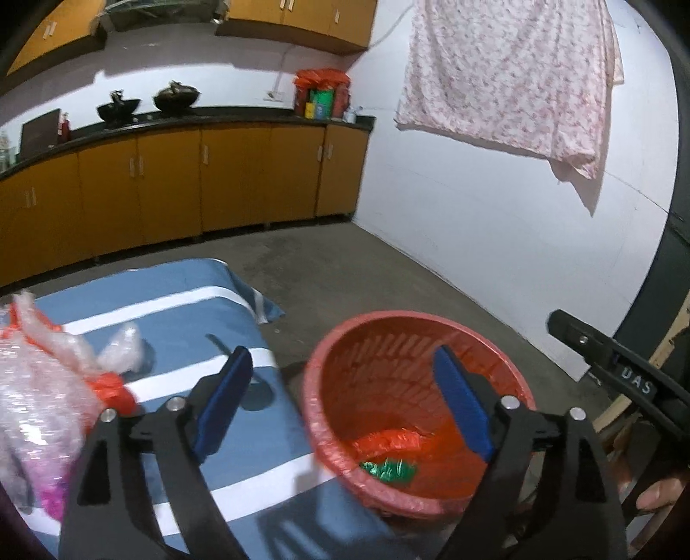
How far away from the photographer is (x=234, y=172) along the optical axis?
1.370 meters

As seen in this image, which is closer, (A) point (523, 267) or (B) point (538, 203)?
(B) point (538, 203)

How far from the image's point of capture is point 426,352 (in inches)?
15.11

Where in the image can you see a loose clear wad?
(123,349)

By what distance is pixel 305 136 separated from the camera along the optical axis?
1491 mm

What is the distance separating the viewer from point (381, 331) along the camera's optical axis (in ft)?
1.182

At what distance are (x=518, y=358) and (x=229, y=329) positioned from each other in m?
1.219

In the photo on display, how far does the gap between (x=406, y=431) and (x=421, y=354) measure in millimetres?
159

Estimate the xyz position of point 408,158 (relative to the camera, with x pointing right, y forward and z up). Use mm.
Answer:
(415, 1528, 783)

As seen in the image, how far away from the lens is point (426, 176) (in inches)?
57.31

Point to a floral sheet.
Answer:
(509,73)

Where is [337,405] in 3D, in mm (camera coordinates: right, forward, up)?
(-8, 350, -178)

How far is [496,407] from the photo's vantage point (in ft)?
0.221

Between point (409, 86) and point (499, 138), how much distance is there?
70.8 cm

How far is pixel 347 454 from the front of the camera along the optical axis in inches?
7.04

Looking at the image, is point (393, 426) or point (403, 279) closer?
point (393, 426)

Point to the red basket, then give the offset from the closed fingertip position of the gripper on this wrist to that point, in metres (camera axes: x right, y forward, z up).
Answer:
(375, 345), offset (0.046, 0.239, -0.057)

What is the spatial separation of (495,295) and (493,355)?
1104 mm

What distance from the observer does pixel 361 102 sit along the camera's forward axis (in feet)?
5.659

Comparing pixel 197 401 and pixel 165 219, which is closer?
pixel 197 401
